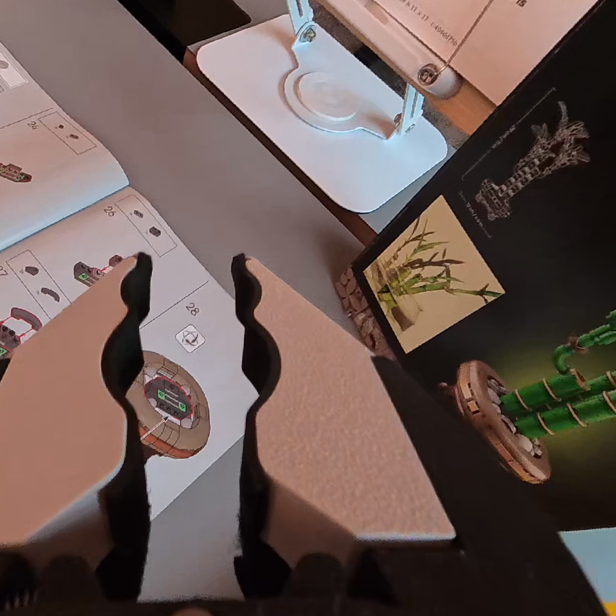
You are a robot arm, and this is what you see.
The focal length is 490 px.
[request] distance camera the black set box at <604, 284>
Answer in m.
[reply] Roughly 0.243 metres
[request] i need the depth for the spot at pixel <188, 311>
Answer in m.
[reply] Roughly 0.330 metres
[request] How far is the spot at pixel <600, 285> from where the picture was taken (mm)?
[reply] Roughly 243 millimetres
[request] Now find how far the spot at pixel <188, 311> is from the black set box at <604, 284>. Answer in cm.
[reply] Roughly 22.3 centimetres
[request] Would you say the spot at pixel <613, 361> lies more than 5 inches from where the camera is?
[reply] Yes
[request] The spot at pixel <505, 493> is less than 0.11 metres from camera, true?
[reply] Yes
